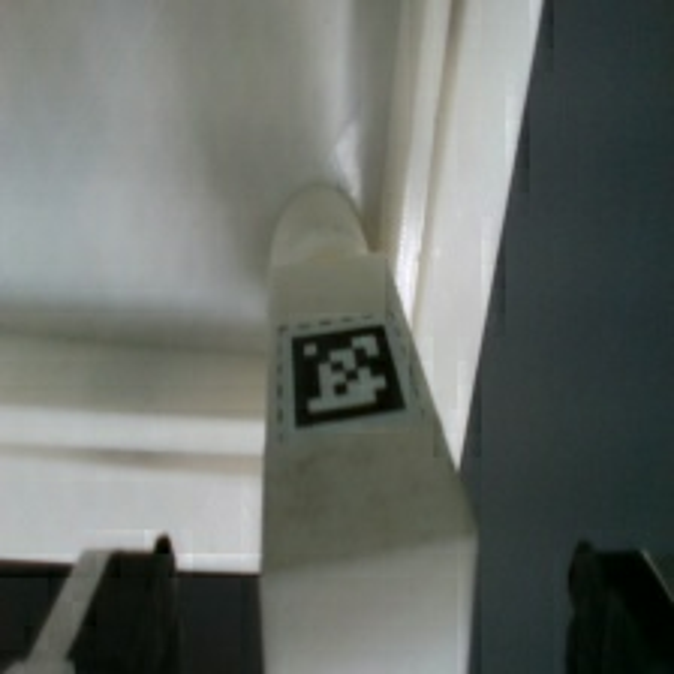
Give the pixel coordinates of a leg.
(368, 452)
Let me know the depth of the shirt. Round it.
I don't see any shirt in this image.
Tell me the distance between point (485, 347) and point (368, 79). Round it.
3 inches.
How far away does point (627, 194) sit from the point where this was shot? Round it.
7 inches.
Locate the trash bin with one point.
I don't see any trash bin in this image.
